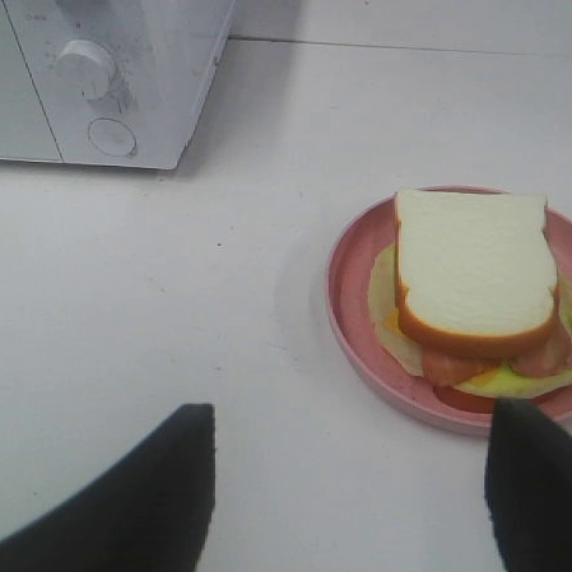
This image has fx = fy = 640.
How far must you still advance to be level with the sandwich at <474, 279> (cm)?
27
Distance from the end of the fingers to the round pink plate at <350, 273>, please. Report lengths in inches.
13
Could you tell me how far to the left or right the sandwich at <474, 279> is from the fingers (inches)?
3 to the right
